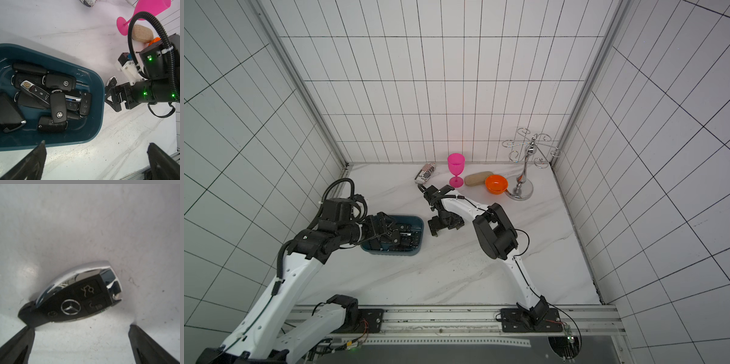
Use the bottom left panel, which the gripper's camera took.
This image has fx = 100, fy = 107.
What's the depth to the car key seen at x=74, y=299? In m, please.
0.070 meters.

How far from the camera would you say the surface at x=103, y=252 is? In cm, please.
6.5 centimeters.

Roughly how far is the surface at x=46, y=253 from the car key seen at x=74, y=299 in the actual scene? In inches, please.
1.3 inches.

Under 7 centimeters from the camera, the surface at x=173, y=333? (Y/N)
N.

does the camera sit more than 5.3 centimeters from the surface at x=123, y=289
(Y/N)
Y.

